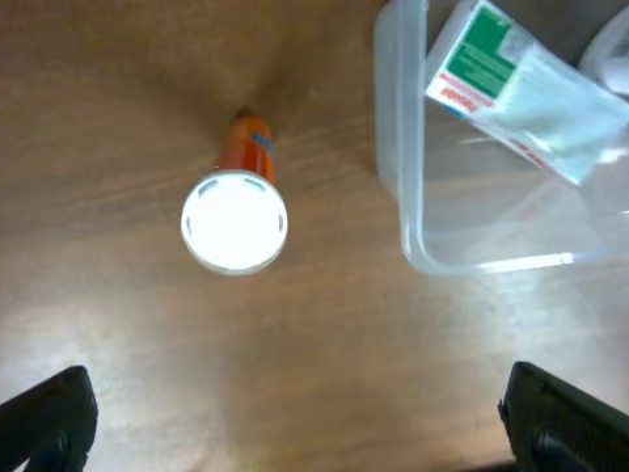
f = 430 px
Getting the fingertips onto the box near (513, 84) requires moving 0.11m right, 0.05m up and 0.17m forward.
